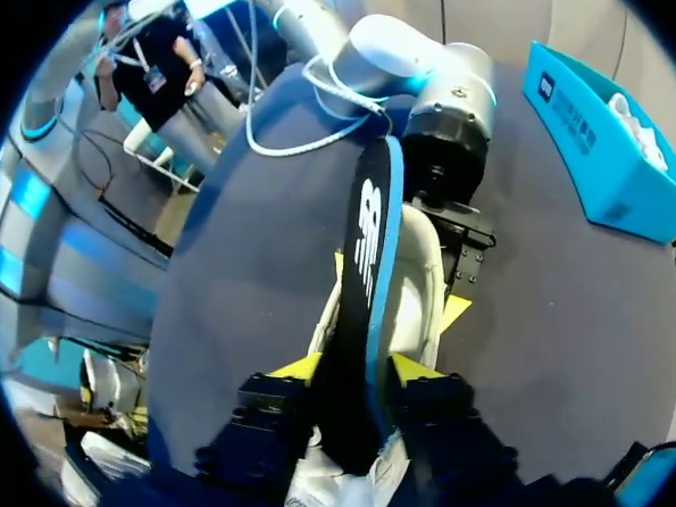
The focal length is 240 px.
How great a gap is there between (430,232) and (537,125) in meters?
0.409

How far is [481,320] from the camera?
0.192 meters

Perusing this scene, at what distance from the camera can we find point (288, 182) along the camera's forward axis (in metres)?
0.332

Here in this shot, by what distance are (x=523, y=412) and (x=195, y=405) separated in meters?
0.383

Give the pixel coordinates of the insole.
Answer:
[364, 249]

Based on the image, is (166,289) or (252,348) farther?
(166,289)

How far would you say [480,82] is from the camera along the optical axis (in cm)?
18.5

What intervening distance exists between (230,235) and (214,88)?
1.185 metres

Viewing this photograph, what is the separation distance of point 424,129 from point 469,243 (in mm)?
105

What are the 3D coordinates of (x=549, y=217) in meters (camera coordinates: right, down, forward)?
(0.259, -0.050, 0.208)

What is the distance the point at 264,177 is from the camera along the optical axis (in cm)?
35.2

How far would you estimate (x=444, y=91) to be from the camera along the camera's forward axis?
189 mm

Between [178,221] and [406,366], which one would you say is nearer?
[406,366]

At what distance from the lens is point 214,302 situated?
0.281 m

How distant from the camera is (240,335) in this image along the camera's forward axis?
0.252 metres

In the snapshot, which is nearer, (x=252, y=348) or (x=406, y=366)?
(x=406, y=366)

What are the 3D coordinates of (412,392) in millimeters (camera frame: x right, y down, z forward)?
(29, 55, 79)

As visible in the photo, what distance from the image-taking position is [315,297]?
9.74 inches
